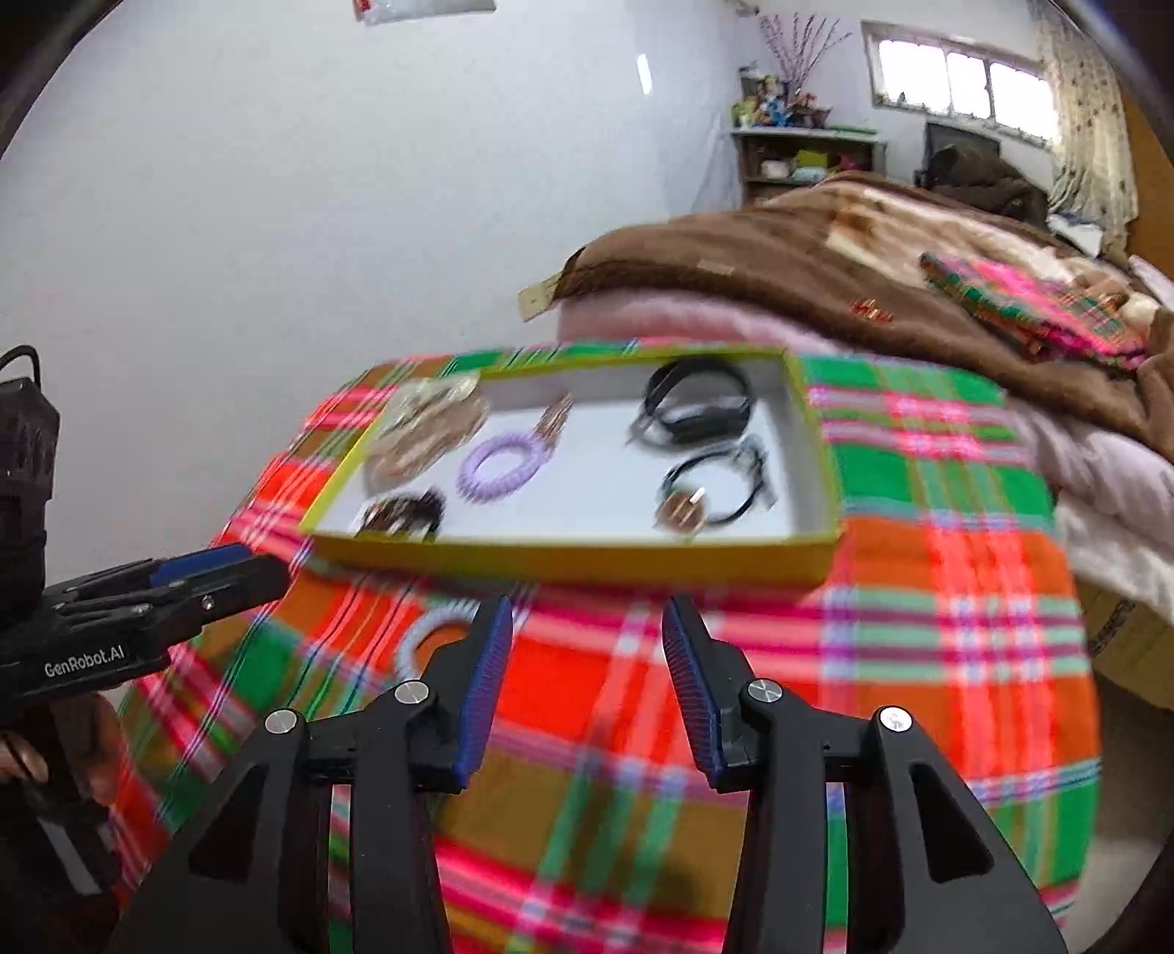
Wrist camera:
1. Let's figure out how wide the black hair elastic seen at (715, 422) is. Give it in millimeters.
62 millimeters
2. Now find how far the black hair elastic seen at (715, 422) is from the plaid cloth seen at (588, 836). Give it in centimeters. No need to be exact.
21 centimeters
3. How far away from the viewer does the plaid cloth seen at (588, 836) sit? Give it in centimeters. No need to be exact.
12 centimeters
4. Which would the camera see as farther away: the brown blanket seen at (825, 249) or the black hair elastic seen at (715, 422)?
the brown blanket
